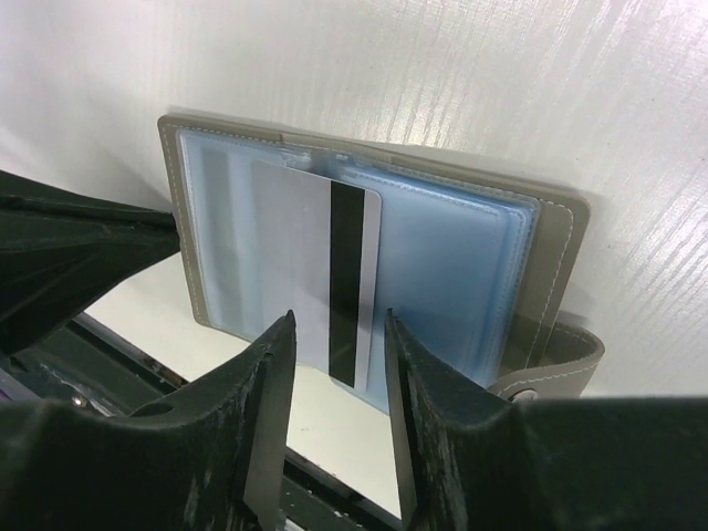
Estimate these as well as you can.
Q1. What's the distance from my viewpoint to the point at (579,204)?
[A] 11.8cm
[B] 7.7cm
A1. [A] 11.8cm

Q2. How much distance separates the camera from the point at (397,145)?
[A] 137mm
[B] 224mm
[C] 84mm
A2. [A] 137mm

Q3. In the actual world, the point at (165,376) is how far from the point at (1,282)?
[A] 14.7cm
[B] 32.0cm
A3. [A] 14.7cm

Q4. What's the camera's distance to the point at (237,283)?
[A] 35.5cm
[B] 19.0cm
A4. [B] 19.0cm

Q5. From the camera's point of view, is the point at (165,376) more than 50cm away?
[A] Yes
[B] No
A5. [B] No

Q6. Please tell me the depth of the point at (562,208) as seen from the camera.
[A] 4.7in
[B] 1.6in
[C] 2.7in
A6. [A] 4.7in

